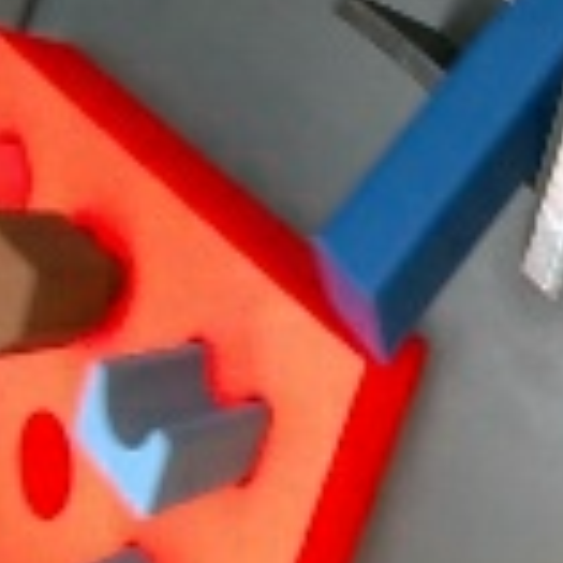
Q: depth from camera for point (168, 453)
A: 26.3 cm
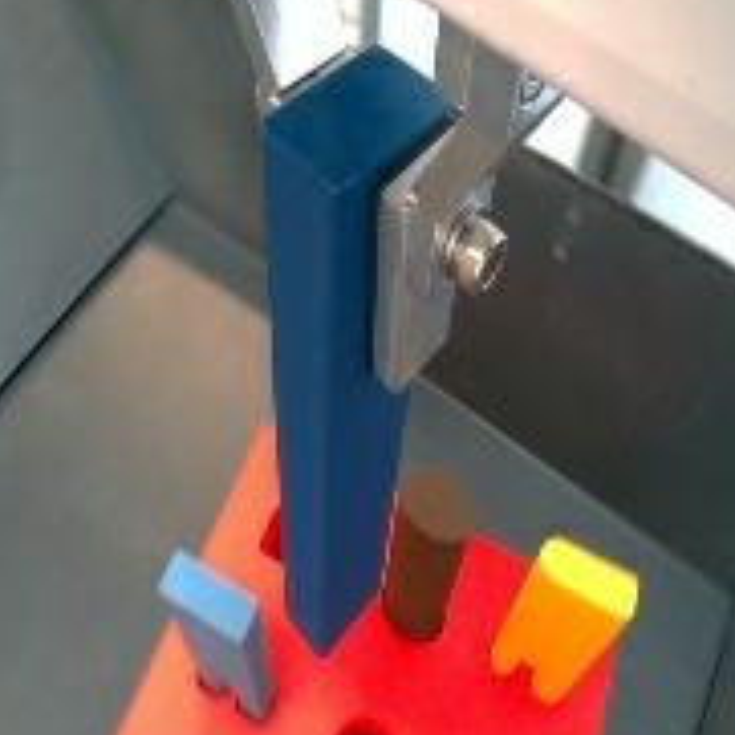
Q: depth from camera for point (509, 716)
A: 33.2 cm
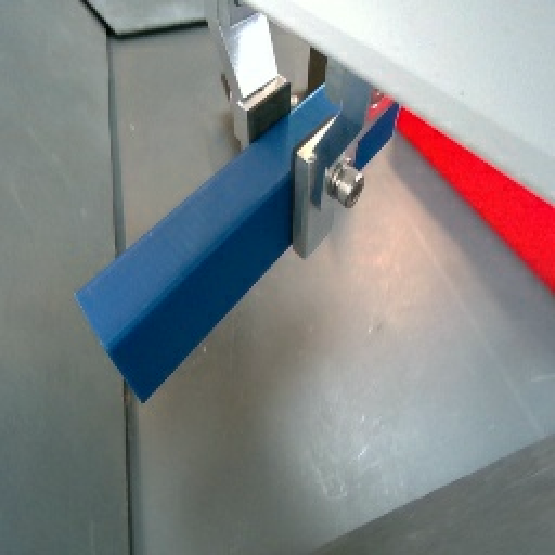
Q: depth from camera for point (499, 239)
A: 29.3 cm
